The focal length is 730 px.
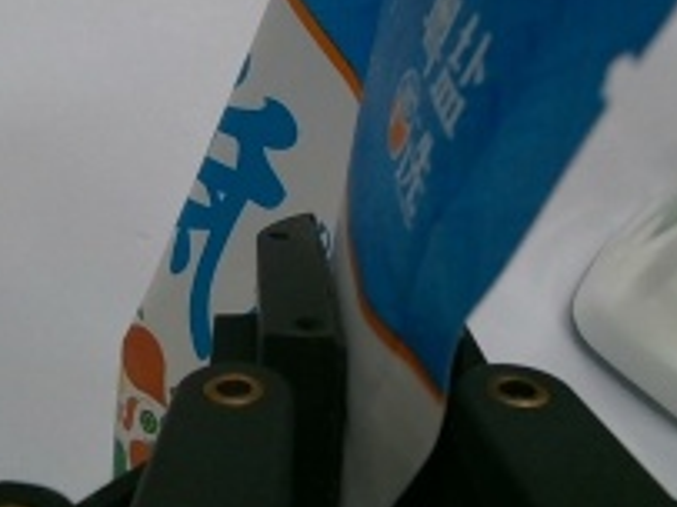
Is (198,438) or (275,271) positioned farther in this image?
(275,271)

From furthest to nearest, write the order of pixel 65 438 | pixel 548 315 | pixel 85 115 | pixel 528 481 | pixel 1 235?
pixel 548 315 > pixel 85 115 > pixel 1 235 > pixel 65 438 > pixel 528 481

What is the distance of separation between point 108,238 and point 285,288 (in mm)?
157

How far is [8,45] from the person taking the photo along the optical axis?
0.261 meters

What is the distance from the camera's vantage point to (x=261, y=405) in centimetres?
7.1

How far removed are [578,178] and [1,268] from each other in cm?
23.8

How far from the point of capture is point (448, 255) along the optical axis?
2.67 inches

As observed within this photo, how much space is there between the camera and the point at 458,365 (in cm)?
8.4

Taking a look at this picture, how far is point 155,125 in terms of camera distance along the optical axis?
0.263 m

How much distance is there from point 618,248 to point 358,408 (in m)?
0.204

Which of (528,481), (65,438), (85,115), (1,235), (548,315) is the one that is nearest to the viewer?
(528,481)

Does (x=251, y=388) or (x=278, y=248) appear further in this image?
(x=278, y=248)

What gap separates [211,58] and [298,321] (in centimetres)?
23.2

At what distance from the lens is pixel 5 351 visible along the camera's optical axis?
0.648 ft

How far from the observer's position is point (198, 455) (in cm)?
6.4

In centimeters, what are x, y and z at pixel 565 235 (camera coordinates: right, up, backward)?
(9.0, 0.7, -30.2)

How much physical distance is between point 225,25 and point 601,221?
0.584 ft

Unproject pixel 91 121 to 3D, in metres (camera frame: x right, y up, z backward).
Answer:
(-0.089, 0.048, -0.254)

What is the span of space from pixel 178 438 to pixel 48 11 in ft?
0.855

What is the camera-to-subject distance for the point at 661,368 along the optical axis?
0.827ft

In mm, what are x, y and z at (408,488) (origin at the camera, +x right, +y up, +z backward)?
(8, -27, -85)

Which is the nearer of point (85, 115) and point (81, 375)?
point (81, 375)

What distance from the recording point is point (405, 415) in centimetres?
7.9
